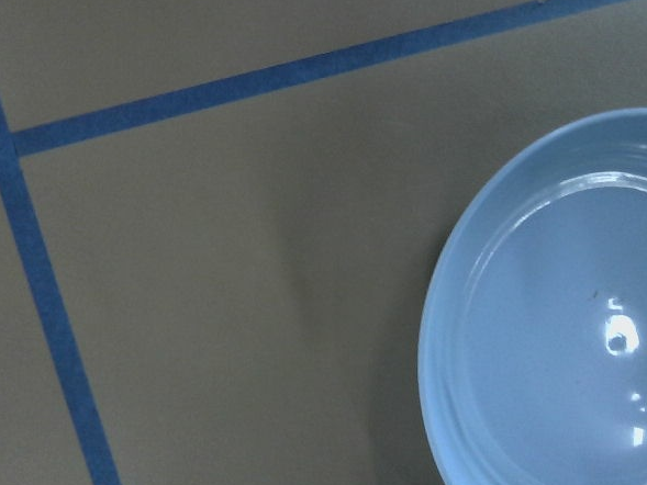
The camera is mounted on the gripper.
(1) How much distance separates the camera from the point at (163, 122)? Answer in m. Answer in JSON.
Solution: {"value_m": 0.200}
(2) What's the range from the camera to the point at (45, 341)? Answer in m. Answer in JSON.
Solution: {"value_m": 0.195}
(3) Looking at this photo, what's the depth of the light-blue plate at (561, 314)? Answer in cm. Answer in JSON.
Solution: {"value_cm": 21.2}
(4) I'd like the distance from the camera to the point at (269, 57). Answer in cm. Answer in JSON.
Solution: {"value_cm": 20.5}
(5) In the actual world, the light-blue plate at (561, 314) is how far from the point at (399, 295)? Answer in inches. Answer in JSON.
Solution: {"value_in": 2.7}
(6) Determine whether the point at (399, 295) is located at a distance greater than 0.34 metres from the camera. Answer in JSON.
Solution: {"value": false}
